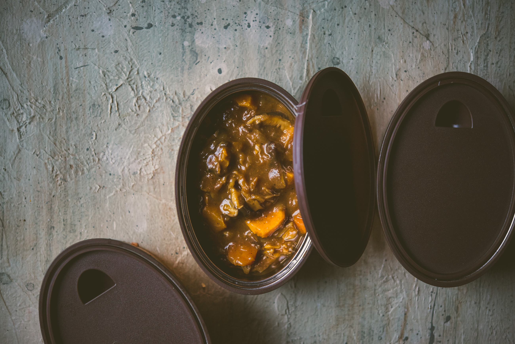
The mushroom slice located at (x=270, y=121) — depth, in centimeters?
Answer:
26.4
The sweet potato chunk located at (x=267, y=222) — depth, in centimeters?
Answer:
26.2
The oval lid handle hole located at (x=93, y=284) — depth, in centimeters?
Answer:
29.0
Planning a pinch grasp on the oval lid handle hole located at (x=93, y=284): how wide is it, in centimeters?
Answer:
3.2
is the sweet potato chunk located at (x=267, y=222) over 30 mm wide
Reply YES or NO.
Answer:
NO
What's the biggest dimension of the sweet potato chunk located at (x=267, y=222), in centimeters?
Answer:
3.0
